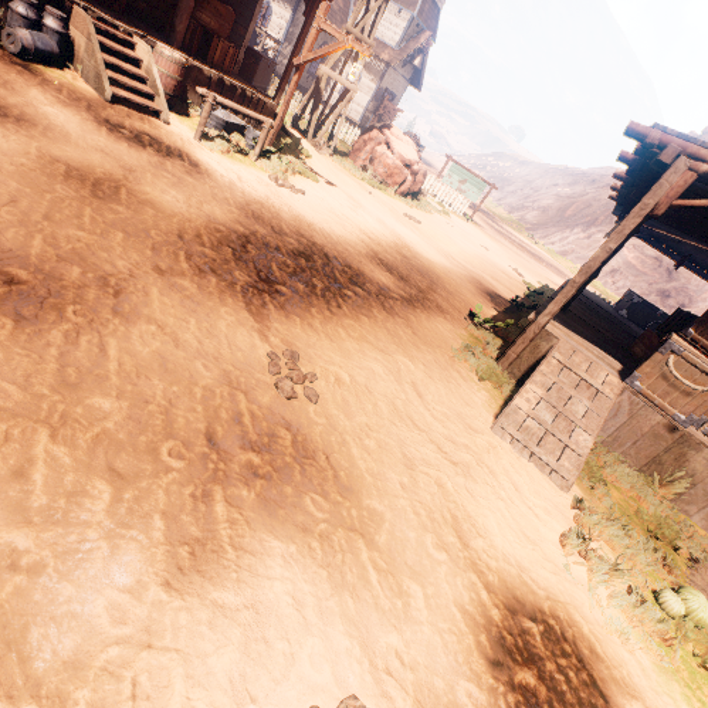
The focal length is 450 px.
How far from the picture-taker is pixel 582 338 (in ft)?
26.7

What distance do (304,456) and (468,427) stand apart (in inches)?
101

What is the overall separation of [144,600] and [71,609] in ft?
0.96

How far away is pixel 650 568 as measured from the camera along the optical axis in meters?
4.55

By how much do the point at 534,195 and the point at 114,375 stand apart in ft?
237

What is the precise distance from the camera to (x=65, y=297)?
3.34m

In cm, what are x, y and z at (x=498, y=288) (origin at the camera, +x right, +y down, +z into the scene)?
(431, -190, 1408)

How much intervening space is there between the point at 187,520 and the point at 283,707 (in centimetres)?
101

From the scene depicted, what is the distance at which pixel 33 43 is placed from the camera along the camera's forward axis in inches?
290

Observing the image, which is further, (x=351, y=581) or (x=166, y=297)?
(x=166, y=297)

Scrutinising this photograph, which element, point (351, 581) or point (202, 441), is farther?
point (202, 441)

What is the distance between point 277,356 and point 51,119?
4.88 m

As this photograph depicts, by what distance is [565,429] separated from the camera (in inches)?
232

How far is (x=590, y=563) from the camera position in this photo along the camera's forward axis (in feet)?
13.9

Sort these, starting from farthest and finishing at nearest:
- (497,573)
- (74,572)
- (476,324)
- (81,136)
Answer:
1. (476,324)
2. (81,136)
3. (497,573)
4. (74,572)

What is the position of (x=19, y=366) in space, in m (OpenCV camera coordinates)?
(-2.01, 0.08, 2.61)

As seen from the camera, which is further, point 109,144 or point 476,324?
point 476,324

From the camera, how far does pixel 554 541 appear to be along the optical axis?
14.0ft

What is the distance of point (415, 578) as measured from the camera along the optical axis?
2955mm

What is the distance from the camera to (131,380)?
3017 millimetres

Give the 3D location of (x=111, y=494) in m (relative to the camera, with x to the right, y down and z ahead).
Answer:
(-1.27, 0.74, 2.25)

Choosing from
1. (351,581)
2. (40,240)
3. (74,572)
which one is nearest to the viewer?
(74,572)

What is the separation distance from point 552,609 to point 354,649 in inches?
77.3
